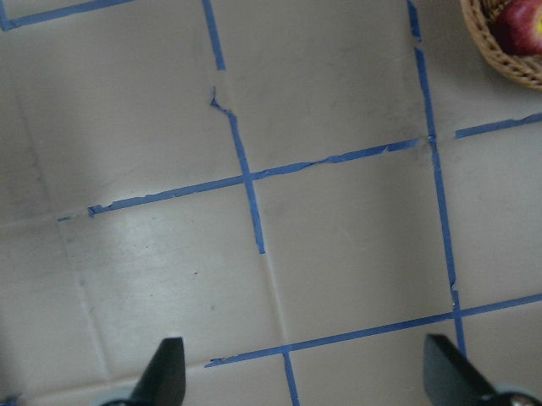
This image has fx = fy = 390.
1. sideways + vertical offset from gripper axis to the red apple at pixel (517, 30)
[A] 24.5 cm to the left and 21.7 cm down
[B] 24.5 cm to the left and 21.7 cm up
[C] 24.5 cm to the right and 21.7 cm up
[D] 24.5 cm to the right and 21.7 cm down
C
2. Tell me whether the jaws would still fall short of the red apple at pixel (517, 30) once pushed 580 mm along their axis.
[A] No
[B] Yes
A
